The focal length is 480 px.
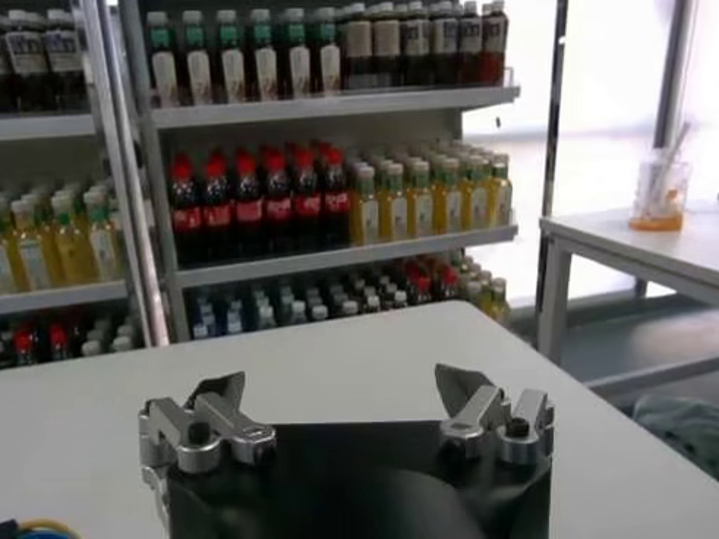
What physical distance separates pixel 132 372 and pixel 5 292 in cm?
69.6

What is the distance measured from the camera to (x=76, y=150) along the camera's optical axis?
1.276 meters

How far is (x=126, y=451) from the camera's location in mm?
413

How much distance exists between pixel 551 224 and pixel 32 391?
103.9 cm

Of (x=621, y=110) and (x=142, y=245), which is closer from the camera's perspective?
(x=142, y=245)

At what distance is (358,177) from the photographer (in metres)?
1.177

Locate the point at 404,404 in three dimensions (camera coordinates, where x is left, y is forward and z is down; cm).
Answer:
(-4.4, 47.5, 13.3)

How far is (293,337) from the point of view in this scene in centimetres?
61.5

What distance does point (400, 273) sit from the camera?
1.406m

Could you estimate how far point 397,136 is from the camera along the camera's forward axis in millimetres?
1548

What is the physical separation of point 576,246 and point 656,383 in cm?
60.5

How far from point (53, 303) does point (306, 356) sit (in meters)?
0.760

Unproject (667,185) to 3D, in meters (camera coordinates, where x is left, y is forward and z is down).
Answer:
(-0.617, 0.998, -0.169)

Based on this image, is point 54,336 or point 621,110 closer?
point 54,336

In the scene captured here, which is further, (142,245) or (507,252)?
(507,252)

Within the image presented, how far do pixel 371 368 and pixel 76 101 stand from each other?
89.6 cm

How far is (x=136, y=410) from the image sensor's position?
1.551ft

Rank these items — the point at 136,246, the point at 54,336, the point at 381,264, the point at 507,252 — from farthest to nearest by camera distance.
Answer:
the point at 507,252 → the point at 381,264 → the point at 54,336 → the point at 136,246

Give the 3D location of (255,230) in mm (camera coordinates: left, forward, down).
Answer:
(250, 1136, -93)

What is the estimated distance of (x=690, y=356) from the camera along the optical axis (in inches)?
79.63

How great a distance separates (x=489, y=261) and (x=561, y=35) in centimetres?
100.5

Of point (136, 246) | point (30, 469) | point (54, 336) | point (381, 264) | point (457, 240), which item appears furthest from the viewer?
point (381, 264)

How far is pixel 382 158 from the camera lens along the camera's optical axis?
130.6 centimetres
